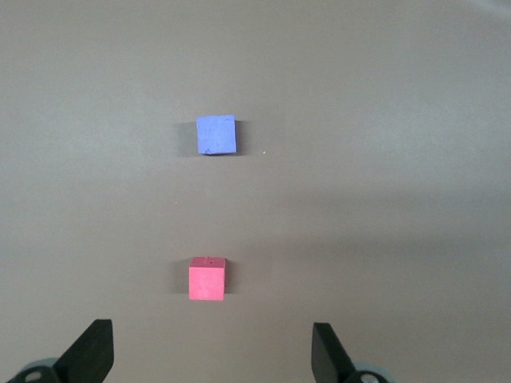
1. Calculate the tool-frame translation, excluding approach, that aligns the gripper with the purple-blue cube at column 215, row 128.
2.1 cm to the left, then 16.4 cm up
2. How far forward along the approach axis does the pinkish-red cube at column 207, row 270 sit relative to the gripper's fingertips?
41.2 cm
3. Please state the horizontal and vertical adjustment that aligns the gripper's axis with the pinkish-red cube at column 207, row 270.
3.6 cm to the left, then 7.2 cm down
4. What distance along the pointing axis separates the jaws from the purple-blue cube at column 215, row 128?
39.6 cm
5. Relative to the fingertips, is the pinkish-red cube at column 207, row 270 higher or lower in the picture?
higher
